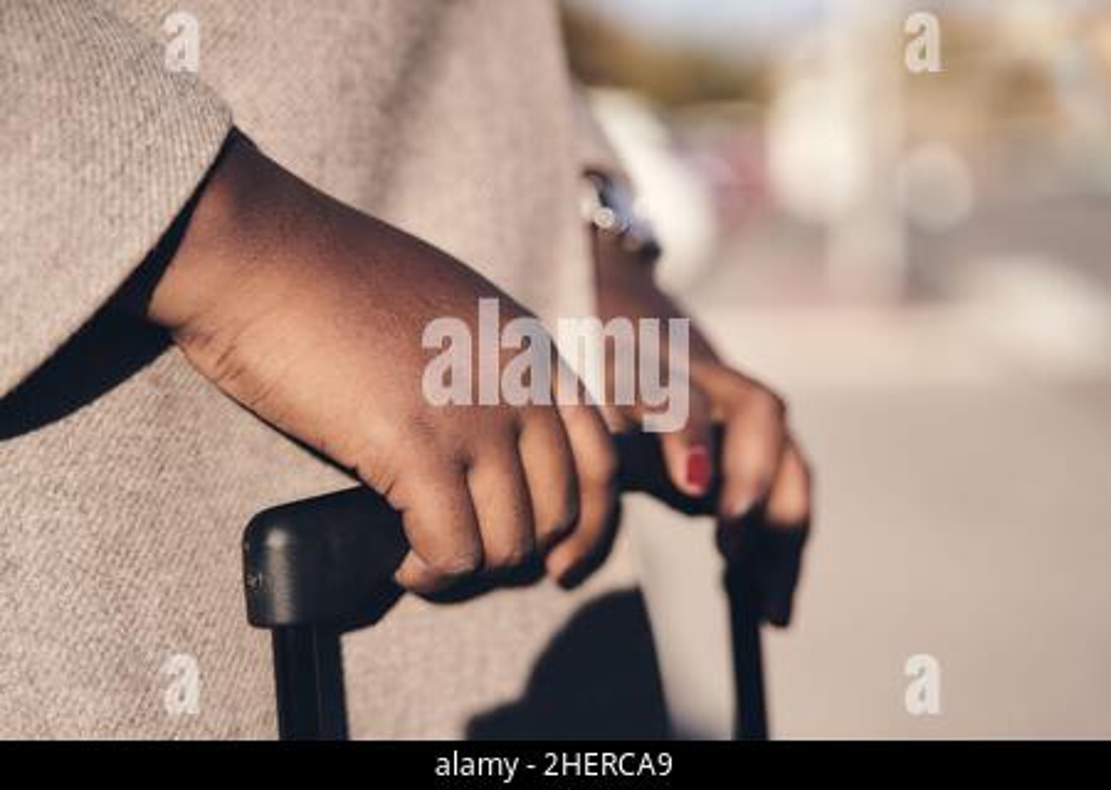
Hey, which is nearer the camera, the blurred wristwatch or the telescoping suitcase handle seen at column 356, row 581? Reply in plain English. The closer one is the telescoping suitcase handle.
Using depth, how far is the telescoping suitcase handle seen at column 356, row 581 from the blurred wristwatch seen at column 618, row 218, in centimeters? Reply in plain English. About 35.5 centimetres apart.
